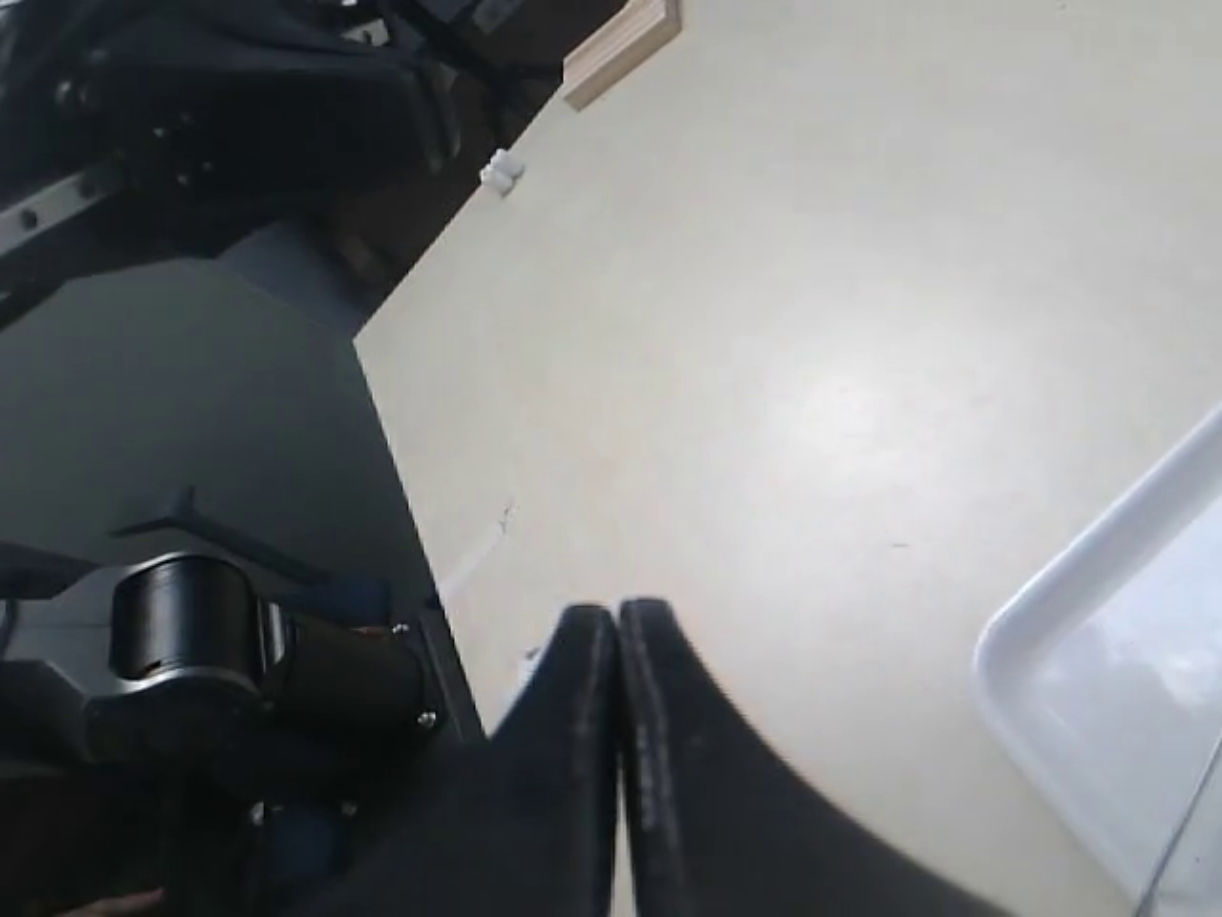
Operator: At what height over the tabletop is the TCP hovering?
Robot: The drop is 25.0 centimeters.
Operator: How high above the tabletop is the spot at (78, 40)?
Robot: It's 33.2 centimeters up.
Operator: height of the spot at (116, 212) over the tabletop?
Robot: It's 31.0 centimeters up.
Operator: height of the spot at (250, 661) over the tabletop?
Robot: It's 13.0 centimeters up.
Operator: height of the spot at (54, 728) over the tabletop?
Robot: Its height is 18.9 centimeters.
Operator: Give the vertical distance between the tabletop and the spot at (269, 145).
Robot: Its height is 29.6 centimeters.
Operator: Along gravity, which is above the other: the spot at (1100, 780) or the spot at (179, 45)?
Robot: It's the spot at (179, 45).
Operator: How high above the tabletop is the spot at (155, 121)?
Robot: Its height is 31.4 centimeters.
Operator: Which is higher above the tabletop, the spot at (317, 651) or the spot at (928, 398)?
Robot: It's the spot at (317, 651).
